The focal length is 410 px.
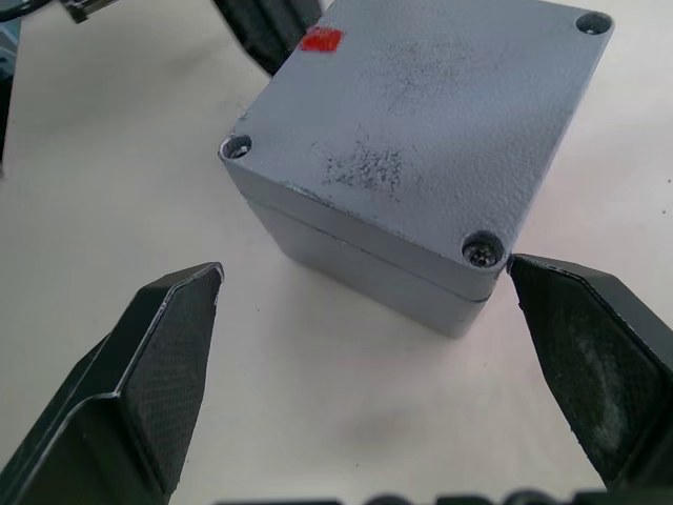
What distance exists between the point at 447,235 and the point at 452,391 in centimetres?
6.7

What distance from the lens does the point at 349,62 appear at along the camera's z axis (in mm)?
114

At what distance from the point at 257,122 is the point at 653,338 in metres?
0.096

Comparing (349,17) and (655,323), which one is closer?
(655,323)

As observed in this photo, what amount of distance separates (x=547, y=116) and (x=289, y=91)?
0.066 metres

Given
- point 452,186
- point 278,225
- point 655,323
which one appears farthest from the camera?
point 278,225

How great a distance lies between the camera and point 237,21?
0.137 m

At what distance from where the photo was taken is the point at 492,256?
0.276ft

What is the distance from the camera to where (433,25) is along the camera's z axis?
114mm

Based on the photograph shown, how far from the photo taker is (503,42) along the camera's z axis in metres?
0.108

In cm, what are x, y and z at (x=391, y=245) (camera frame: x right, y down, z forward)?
(1.3, -0.1, 9.7)

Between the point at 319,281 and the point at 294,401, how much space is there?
0.140 feet

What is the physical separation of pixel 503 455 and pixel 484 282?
6.7 cm

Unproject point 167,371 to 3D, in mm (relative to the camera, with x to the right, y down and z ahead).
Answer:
(-28, 21, 69)

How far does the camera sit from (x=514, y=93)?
10.0 cm

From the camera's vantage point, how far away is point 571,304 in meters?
0.076

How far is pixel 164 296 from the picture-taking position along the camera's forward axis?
0.073 meters

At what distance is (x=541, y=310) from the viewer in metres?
0.089

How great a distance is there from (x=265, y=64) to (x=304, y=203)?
0.232 ft

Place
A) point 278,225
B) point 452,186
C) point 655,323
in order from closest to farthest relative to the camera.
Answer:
point 655,323
point 452,186
point 278,225

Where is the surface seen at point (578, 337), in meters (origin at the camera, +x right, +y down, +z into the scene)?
(0.044, 0.016, 0.074)
